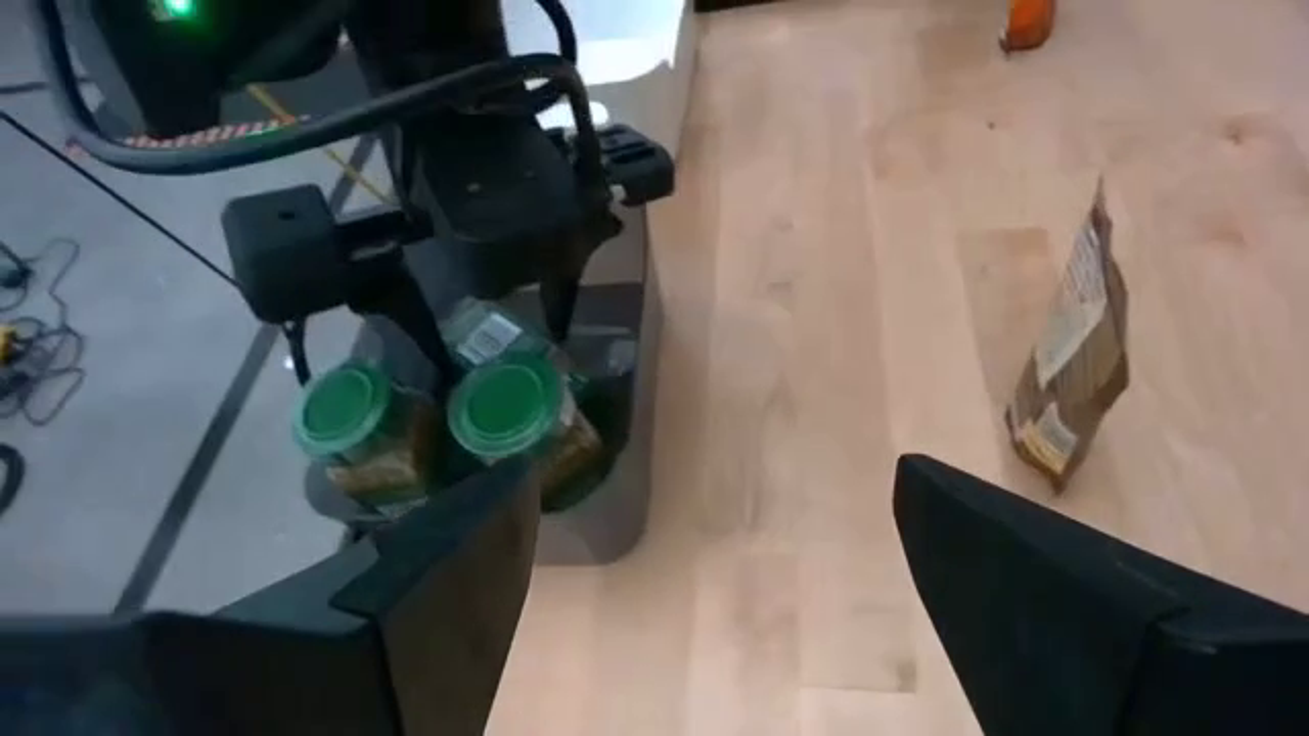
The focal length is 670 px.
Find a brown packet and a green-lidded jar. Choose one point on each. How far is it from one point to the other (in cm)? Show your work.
Brown packet: pixel (1074, 375), depth ~ 24.5 cm
Green-lidded jar: pixel (512, 411), depth ~ 24.2 cm
Offset across the image ~ 20.9 cm
Depth offset = 24.5 - 24.2 = 0.3 cm
Straight-line distance = sqrt(offset across the image**2 + depth offset**2) = sqrt(20.9**2 + 0.3**2) = 20.9 cm
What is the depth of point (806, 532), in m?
0.307
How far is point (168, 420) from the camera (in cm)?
161.0
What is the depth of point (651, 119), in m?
0.425
